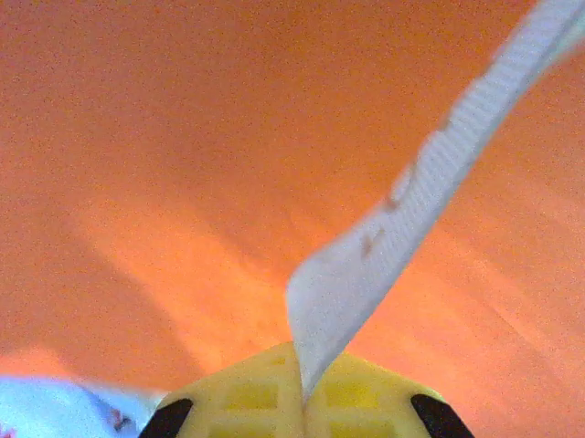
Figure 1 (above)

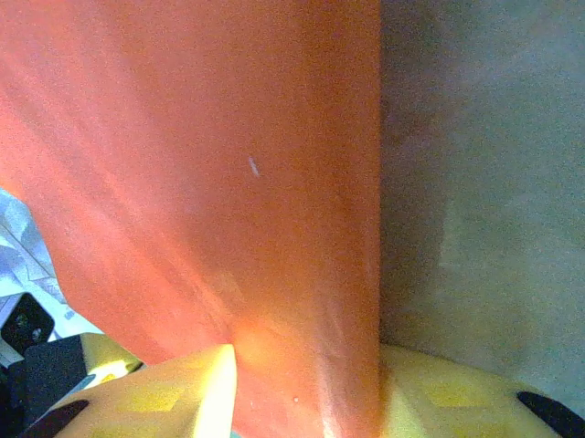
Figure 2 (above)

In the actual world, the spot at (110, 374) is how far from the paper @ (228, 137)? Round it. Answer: About 8in.
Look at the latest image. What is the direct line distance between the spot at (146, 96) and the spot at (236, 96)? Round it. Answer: Looks like 1in.
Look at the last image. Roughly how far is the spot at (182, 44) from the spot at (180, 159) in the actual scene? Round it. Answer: Somewhere around 1in.
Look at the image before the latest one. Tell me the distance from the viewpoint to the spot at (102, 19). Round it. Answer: 3in or so.
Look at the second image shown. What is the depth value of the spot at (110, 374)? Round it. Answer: Its depth is about 8in.
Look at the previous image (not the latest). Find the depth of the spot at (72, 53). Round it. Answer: Approximately 3in.
